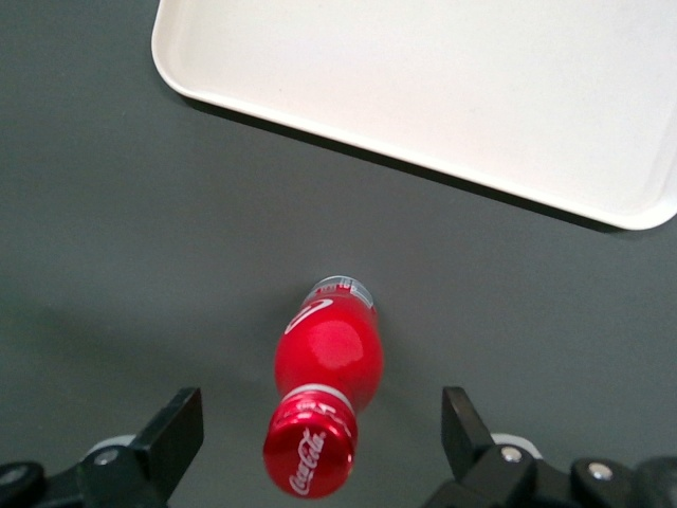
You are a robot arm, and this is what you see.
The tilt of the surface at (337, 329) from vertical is 25°.
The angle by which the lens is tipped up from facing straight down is 5°.
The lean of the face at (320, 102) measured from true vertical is 90°.
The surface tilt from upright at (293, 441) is 86°.
